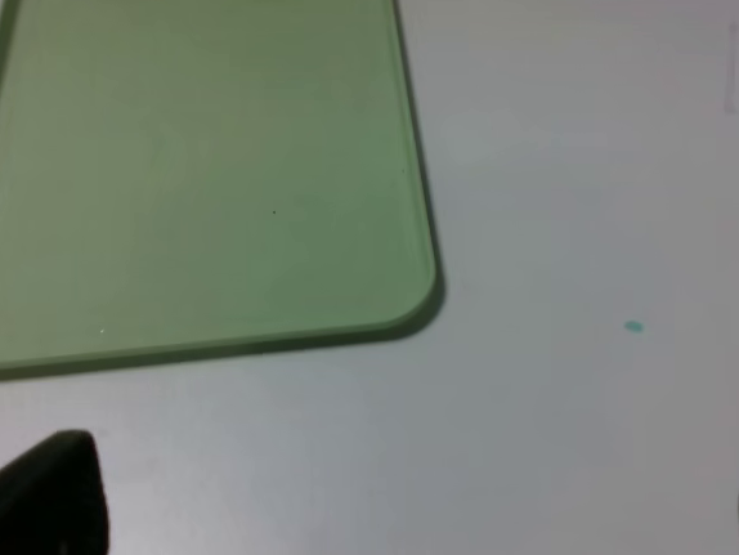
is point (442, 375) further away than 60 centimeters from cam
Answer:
Nope.
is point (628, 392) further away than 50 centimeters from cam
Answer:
Nope.
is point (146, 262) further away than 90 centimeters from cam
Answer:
Nope.
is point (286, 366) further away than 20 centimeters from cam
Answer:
Yep.
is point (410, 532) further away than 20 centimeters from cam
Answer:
Yep.
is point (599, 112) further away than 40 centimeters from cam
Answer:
Yep.
